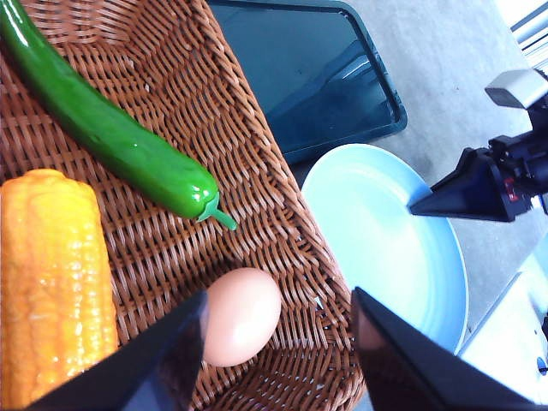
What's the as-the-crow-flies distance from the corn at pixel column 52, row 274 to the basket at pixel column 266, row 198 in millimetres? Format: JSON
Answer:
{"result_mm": 122}
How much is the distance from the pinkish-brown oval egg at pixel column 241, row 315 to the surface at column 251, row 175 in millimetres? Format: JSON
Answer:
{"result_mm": 86}
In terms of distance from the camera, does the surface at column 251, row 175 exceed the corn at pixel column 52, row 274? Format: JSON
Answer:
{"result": true}
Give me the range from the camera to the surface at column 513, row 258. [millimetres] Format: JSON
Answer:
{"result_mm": 506}
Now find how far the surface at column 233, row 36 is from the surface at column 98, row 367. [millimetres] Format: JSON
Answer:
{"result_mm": 318}
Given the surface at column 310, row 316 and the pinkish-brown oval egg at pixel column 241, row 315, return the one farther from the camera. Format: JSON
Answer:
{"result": "surface at column 310, row 316"}
